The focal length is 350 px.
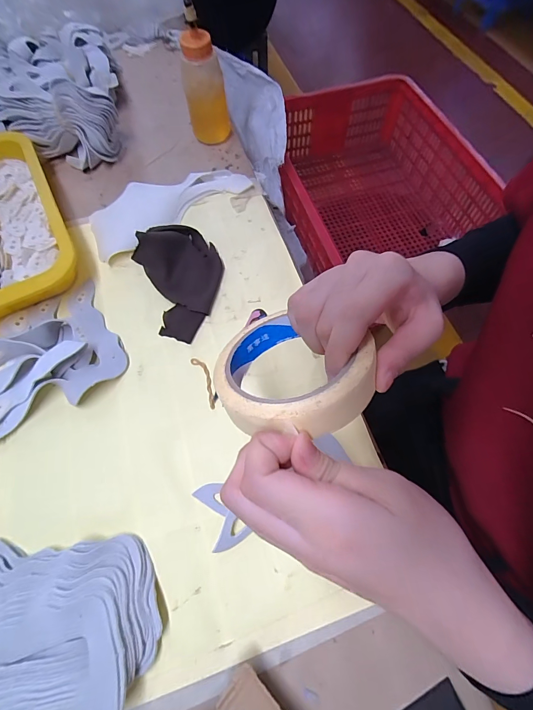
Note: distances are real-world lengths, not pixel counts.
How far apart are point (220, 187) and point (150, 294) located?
0.563 feet

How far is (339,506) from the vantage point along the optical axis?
0.493 feet

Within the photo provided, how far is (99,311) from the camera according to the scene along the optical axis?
0.359m

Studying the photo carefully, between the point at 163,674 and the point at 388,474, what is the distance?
0.725ft

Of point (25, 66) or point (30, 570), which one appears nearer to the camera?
point (30, 570)

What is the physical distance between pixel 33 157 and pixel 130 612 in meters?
0.464

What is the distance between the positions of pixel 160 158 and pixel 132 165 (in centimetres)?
3.7

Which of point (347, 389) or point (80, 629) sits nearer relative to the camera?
point (347, 389)

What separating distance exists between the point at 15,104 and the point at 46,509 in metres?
0.470

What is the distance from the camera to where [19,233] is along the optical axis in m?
0.370

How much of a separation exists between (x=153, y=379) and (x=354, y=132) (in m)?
0.998

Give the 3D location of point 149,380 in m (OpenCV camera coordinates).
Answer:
(-0.110, 0.023, 0.328)

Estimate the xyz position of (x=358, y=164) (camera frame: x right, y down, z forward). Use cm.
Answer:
(27.4, -56.6, 99.5)

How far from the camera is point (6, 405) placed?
316 millimetres

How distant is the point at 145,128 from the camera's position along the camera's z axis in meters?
0.471

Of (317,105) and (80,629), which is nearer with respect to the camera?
(80,629)

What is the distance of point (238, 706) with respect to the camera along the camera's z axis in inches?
8.72

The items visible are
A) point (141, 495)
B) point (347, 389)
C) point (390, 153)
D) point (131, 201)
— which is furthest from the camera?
point (390, 153)

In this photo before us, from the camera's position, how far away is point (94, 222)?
1.333 feet

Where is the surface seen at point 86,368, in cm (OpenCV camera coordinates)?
(-16.6, 1.1, 32.2)

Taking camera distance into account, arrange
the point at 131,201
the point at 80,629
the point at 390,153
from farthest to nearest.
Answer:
the point at 390,153 > the point at 131,201 > the point at 80,629

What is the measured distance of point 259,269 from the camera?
380mm

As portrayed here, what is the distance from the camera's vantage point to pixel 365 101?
35.62 inches
